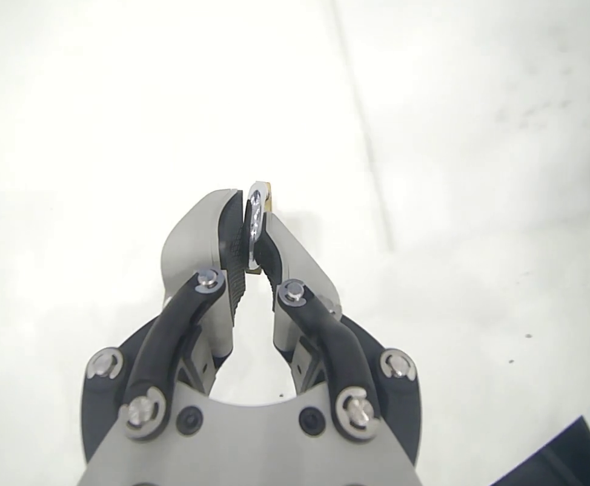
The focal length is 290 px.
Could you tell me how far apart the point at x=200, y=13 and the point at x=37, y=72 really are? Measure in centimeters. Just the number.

11.8

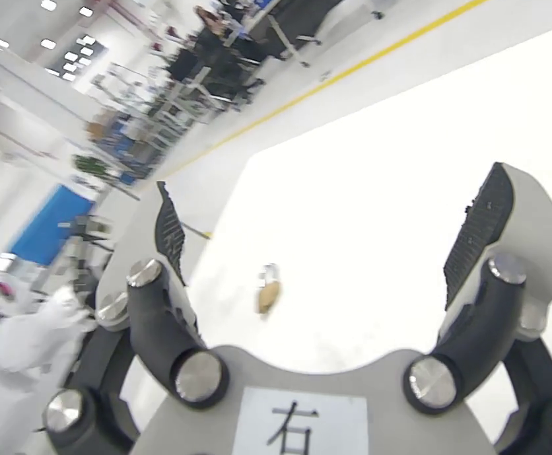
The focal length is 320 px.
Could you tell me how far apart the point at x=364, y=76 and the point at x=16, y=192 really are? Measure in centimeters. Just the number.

576.3

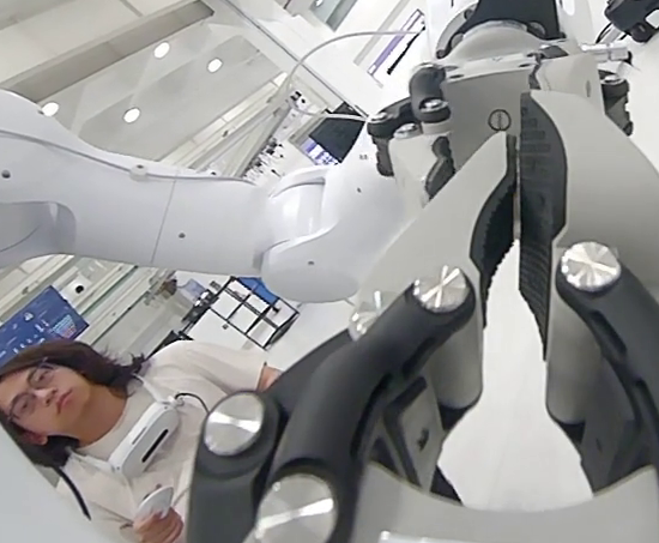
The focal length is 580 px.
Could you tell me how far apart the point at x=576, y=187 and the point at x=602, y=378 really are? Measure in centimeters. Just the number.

3.2

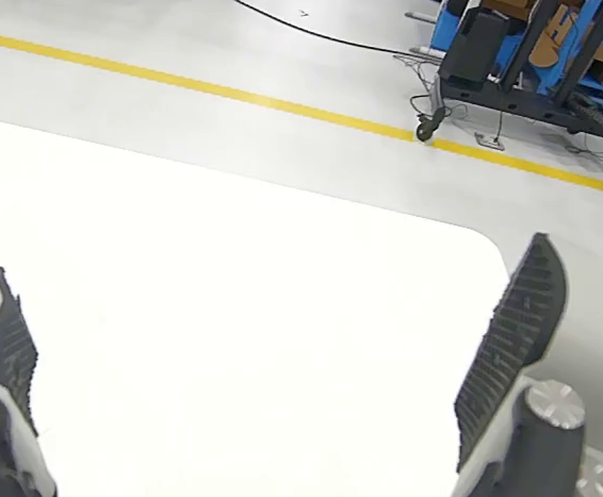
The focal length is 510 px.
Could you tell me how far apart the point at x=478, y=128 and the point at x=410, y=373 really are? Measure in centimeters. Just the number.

232.0

